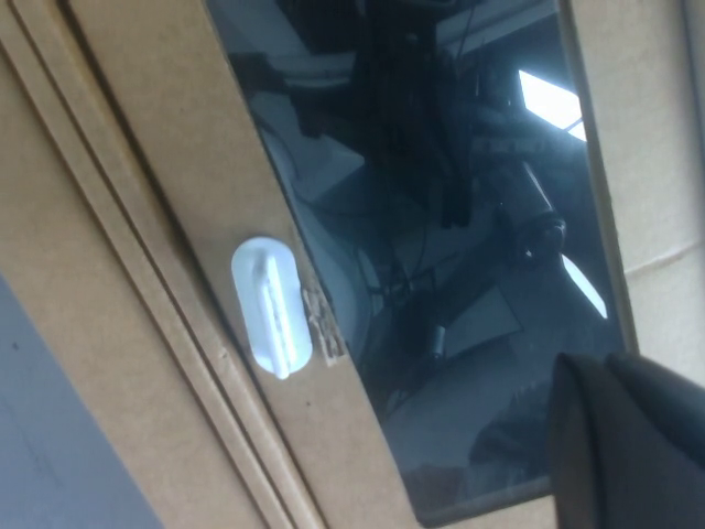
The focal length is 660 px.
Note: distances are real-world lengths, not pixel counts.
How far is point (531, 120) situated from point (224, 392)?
11.2 cm

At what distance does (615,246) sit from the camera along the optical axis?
0.579 ft

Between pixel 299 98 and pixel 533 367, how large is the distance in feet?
0.327

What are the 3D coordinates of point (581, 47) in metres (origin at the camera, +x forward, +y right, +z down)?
(0.155, 0.055, -0.052)

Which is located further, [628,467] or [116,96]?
[116,96]

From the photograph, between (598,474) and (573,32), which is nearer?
(598,474)

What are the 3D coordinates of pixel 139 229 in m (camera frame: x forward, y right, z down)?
(0.169, -0.052, -0.011)

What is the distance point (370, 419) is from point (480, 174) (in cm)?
8.0

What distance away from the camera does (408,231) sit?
17.3 cm

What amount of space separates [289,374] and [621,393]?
0.112m

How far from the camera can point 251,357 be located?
0.187m

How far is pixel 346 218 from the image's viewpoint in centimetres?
17.2

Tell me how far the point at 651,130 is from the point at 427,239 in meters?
0.060

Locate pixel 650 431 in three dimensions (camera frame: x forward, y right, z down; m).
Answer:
(0.082, 0.037, 0.019)

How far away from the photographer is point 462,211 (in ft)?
0.561

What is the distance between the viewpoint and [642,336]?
18.8cm

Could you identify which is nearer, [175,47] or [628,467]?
[628,467]

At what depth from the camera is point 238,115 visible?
0.520 ft

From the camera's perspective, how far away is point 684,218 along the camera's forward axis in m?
0.175

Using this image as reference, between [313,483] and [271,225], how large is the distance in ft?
0.287

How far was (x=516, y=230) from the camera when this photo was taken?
0.568ft
